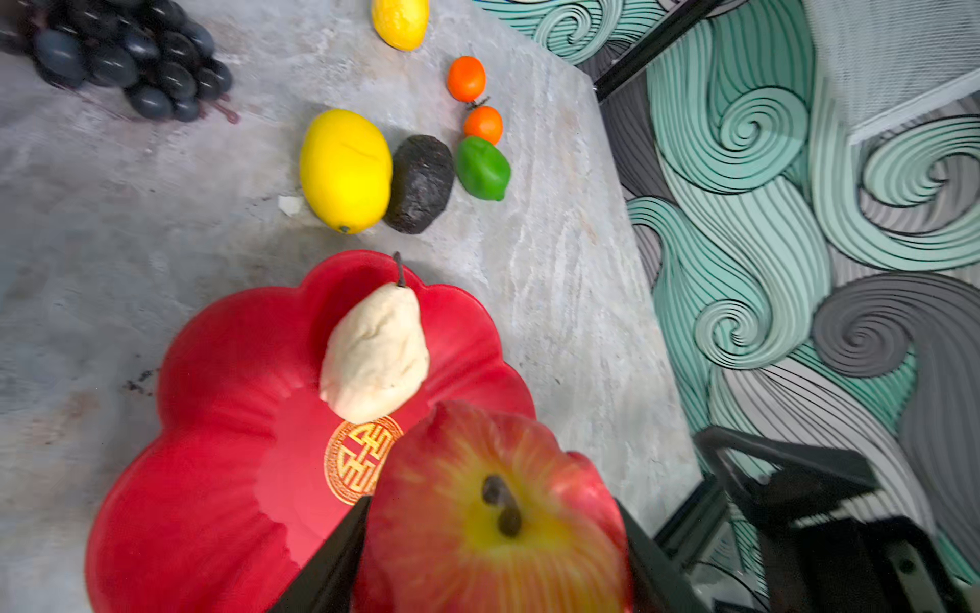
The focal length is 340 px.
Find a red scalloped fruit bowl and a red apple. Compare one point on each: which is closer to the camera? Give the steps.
Red scalloped fruit bowl: at (233, 496), depth ≈ 19.4 cm
Red apple: at (495, 522), depth ≈ 6.8 cm
Depths: 6.8 < 19.4
Answer: red apple
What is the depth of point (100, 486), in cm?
17.0
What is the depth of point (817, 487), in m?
0.175
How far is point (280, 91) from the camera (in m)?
0.274
